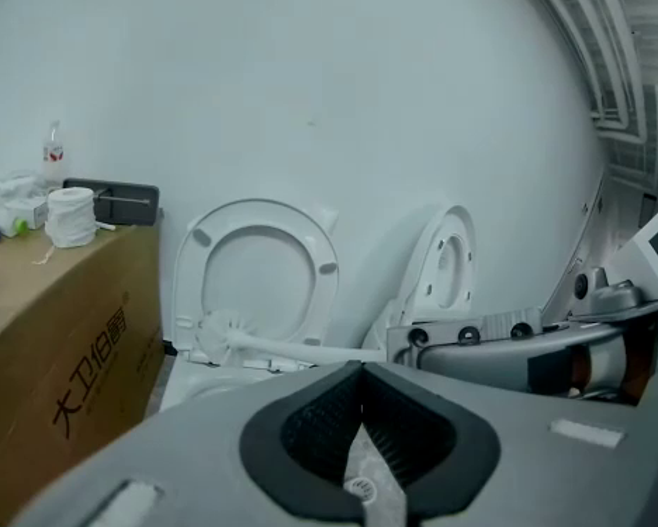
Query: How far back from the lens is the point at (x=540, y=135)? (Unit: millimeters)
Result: 788 millimeters.
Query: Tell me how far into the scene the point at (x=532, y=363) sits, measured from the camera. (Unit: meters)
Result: 0.063 meters.
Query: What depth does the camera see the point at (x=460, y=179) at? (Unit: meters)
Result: 0.787 meters.
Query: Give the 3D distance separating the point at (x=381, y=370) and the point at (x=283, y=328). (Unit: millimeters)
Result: 443 millimeters.
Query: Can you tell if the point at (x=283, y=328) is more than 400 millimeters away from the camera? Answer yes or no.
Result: Yes.
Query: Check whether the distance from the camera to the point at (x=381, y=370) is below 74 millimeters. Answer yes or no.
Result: No.
